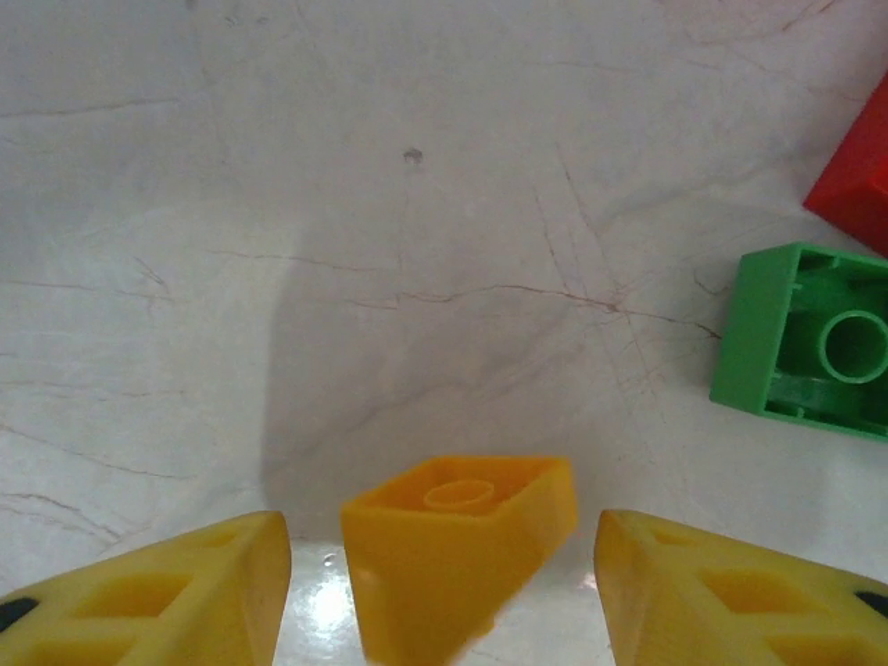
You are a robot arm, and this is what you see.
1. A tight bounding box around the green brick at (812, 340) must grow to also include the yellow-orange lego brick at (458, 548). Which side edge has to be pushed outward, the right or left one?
left
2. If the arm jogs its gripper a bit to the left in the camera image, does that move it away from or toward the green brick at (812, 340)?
away from
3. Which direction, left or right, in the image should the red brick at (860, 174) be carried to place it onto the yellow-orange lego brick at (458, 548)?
left
